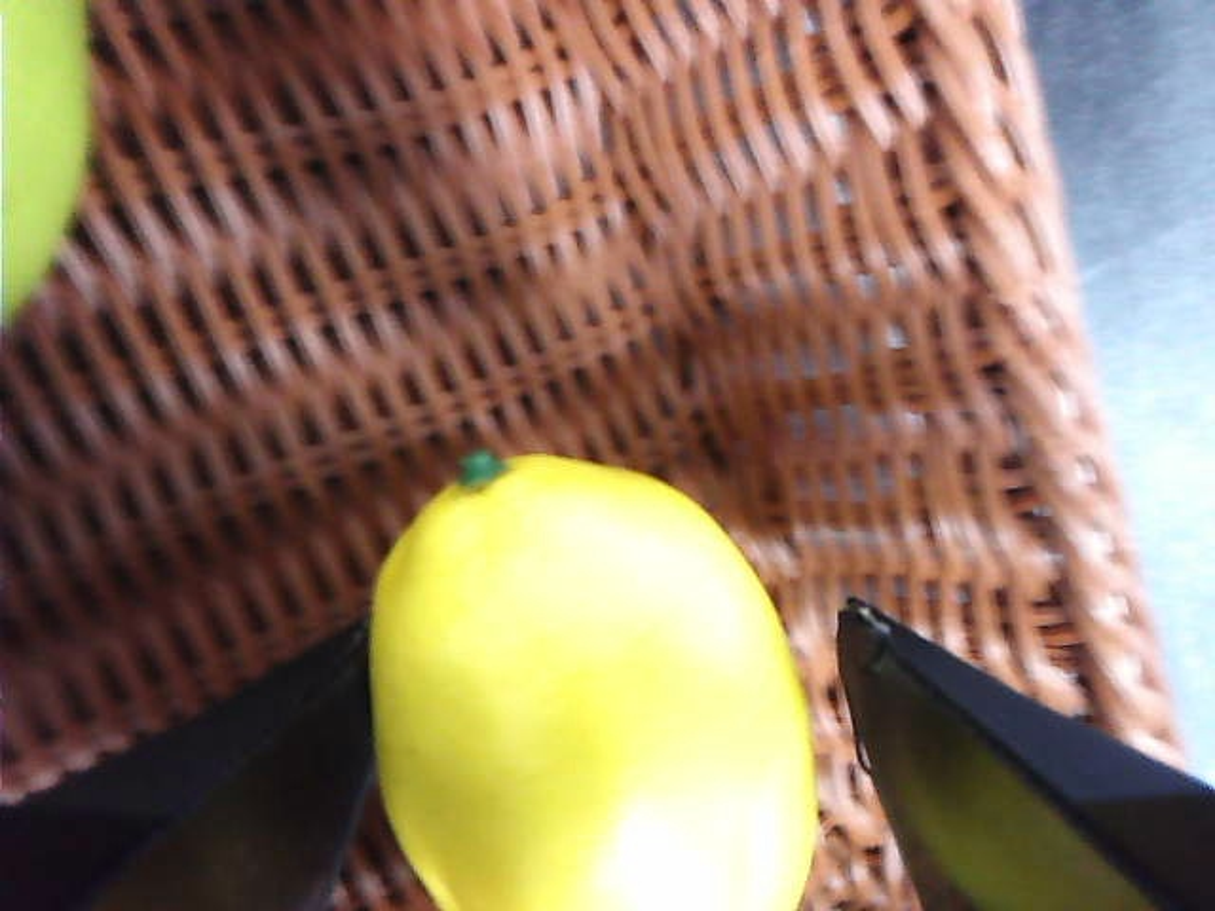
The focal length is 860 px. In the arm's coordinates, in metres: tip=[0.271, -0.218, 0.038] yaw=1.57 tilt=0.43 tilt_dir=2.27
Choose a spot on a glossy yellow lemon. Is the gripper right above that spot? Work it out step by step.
Glossy yellow lemon: pixel (589, 703)
Spot straight below the gripper: (621, 630)
Gap right in the picture ≈ -0.015 m
Gap up in the picture ≈ 0.002 m
Picture right, in the arm's axes = (cos(yaw), sin(yaw)) = (cos(1.57), sin(1.57)) = (0.001, 1.000)
Picture up, in the arm's axes = (-sin(yaw), cos(yaw)) = (-1.000, 0.001)
Move = gap right × picture right + gap up × picture up = -0.015 × (0.001, 1.000) + 0.002 × (-1.000, 0.001) = (-0.002, -0.015) m
Goal = tip + move = (0.271, -0.218) + (-0.002, -0.015) = (0.269, -0.233) m
Length of the move = √((-0.002)² + (-0.015)²) = 0.015 m
Lined up (within 0.02 m)? 0.015 < 0.02, so yes
